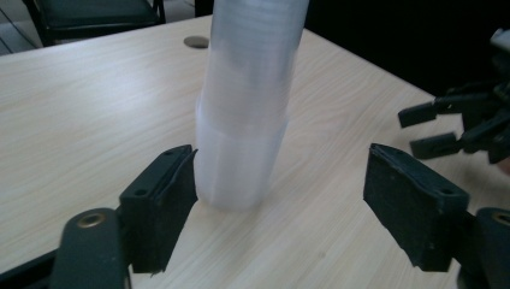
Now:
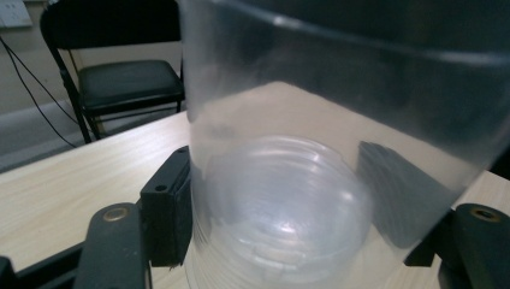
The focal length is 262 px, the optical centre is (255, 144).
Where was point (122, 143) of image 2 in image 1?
[107, 44]
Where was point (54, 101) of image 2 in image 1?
[9, 22]
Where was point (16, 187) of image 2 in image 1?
[11, 68]
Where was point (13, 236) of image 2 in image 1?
[22, 102]
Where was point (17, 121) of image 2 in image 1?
out of view
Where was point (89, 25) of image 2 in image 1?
out of view
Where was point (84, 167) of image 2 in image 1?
[75, 59]
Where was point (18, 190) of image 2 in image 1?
[14, 71]
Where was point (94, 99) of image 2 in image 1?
[59, 19]
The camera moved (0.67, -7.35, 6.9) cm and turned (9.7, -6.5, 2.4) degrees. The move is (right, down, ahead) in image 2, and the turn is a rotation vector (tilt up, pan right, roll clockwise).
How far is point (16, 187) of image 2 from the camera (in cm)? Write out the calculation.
In image 1: (11, 68)
Lens distortion: small
Without the rotation = (11, 68) rotated by (-9.7, 6.5, -2.4) degrees = (65, 127)
Shift in y = 127 − 187 = -60 px
Pixels from centre = 127 − 144 = -17 px
Depth = (focal length × move down − pixels from centre × move ahead) ÷ shift = (262 × (-7.35) − (-17) × 6.9) ÷ (-60) = (-1925.7 − (-117.3)) ÷ (-60) = -1808.4 ÷ (-60) = 30.1 cm
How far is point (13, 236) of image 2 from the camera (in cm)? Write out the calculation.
In image 1: (22, 102)
Lens distortion: small
Without the rotation = (22, 102) rotated by (-9.7, 6.5, -2.4) degrees = (72, 157)
Shift in y = 157 − 236 = -79 px
Pixels from centre = 157 − 144 = 13 px
Depth = (focal length × move down − pixels from centre × move ahead) ÷ shift = (262 × (-7.35) − 13 × 6.9) ÷ (-79) = (-1925.7 − 89.7) ÷ (-79) = -2015.4 ÷ (-79) = 25.5 cm
